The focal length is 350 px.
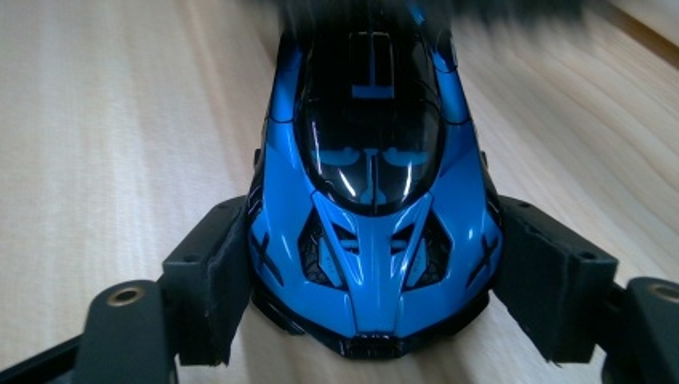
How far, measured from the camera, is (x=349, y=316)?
0.07 m

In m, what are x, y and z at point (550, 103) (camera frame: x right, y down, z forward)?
(0.089, -0.037, 0.145)

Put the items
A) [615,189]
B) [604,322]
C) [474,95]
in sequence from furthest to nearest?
[474,95] > [615,189] > [604,322]

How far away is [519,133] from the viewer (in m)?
0.14

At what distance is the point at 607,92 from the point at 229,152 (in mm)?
160

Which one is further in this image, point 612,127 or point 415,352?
point 612,127

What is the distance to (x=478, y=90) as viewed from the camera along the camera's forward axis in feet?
0.49

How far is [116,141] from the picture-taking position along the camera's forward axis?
130 millimetres

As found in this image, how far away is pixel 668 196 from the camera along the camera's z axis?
0.408 ft

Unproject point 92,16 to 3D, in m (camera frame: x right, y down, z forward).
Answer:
(-0.118, -0.084, 0.165)

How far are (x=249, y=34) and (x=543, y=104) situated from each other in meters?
0.13

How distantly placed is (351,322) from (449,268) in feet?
0.08

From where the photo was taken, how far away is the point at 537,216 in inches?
3.05

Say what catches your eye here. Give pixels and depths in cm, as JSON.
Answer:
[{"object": "blue toy car", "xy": [372, 199], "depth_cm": 7.8}]

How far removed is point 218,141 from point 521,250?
107mm

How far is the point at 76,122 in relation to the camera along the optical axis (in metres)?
0.13

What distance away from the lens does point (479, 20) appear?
0.17 meters

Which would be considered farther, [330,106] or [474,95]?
[474,95]
